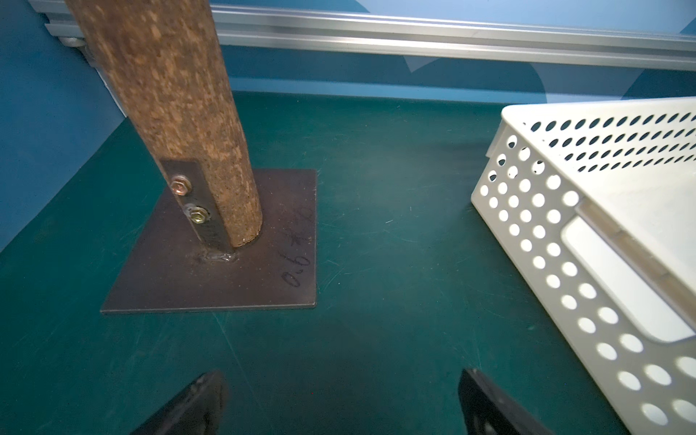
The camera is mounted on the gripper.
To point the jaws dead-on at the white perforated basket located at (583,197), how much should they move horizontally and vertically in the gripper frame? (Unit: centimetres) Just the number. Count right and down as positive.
12.7, -4.7
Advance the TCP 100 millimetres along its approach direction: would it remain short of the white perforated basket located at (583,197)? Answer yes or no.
No.
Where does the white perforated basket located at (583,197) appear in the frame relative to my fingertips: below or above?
Above.
